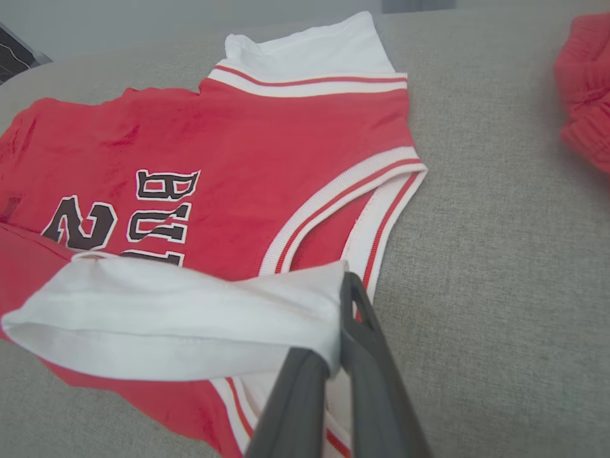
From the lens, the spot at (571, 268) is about 0.129 m away.
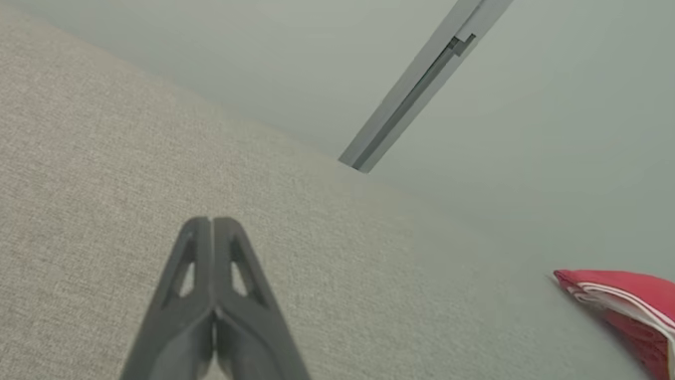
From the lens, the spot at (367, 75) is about 0.746 m away.
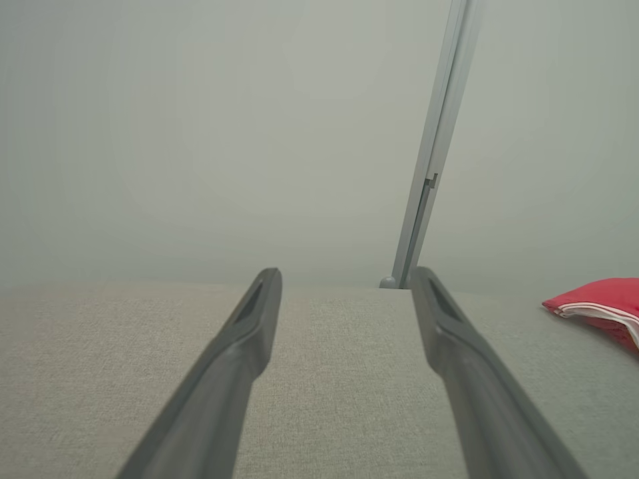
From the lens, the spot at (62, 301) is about 0.391 m away.
